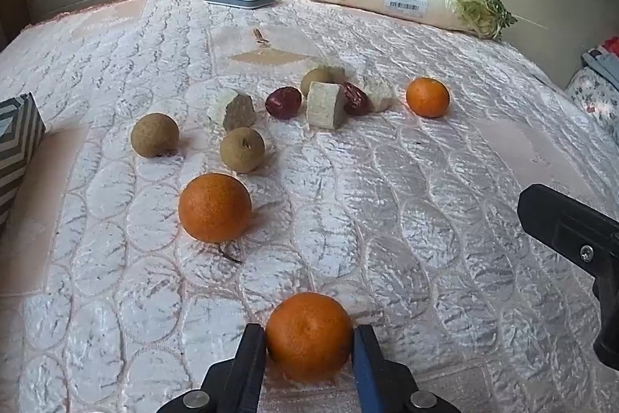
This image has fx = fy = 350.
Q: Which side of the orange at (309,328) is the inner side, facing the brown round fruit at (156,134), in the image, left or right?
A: left
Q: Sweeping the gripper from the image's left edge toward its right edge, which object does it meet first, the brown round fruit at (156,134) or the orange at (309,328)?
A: the brown round fruit
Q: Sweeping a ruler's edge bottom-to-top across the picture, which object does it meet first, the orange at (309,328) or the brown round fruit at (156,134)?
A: the orange
